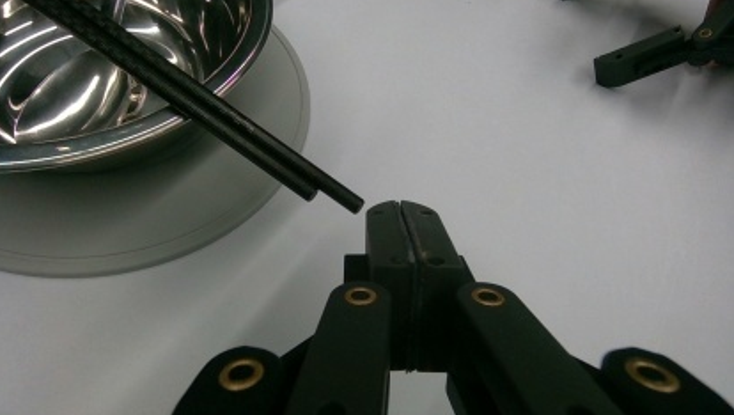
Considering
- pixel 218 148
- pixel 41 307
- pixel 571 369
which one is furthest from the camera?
pixel 218 148

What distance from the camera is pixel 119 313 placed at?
0.128 meters

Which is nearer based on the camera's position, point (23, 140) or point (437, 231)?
point (437, 231)

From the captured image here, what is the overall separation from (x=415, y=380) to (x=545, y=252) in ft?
0.270

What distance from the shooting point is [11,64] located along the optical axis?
15.0 centimetres

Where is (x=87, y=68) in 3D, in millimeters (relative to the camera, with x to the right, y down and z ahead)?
(-105, -52, 142)

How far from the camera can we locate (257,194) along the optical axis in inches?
6.04

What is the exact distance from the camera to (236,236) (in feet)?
0.484

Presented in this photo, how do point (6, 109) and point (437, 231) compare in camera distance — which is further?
point (6, 109)

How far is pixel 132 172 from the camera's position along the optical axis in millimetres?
145

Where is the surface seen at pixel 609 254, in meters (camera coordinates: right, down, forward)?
(0.111, 0.022, 0.176)

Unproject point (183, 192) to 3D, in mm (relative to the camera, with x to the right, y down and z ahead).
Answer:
(-70, -6, 146)

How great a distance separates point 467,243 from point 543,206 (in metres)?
0.047

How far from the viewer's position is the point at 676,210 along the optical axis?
196 mm

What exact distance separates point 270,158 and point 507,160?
12.9cm

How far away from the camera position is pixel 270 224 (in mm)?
152

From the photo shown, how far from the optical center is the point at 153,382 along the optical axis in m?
0.121

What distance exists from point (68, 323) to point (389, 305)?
0.117m

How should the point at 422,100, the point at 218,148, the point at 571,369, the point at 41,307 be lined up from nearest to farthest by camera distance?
1. the point at 571,369
2. the point at 41,307
3. the point at 218,148
4. the point at 422,100

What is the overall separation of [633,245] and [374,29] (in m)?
0.174

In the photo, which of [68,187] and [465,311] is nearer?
[465,311]

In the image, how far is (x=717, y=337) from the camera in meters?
0.166

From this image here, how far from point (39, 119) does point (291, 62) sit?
0.344 ft
